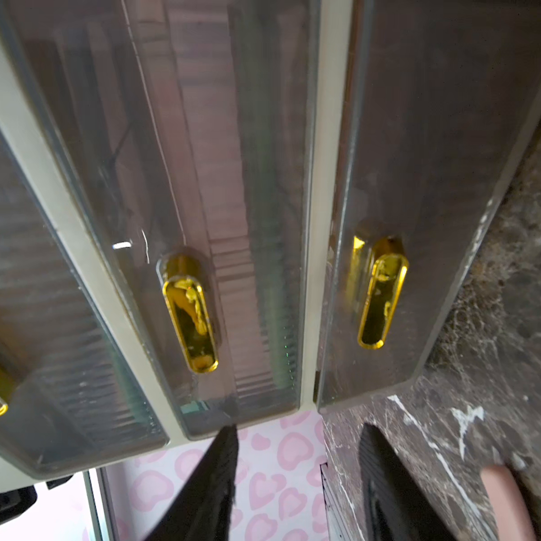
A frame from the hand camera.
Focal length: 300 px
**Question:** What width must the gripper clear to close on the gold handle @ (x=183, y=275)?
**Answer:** about 1.2 cm

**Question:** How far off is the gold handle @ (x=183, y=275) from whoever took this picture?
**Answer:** about 9.6 cm

